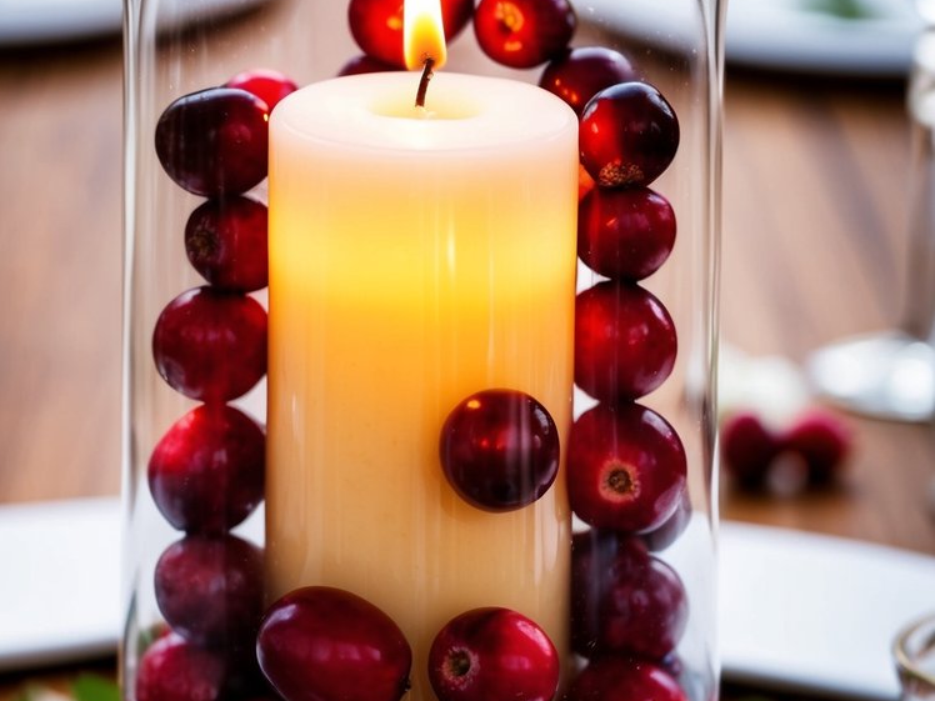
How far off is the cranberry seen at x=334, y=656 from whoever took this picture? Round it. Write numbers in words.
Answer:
Forty-three centimetres.
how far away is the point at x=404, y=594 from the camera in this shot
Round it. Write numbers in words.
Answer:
Forty-five centimetres.
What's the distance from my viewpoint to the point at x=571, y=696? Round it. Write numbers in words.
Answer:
Forty-five centimetres.
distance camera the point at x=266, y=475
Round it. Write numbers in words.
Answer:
Forty-six centimetres.
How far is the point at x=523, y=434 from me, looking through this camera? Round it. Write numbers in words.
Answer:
Forty-four centimetres.
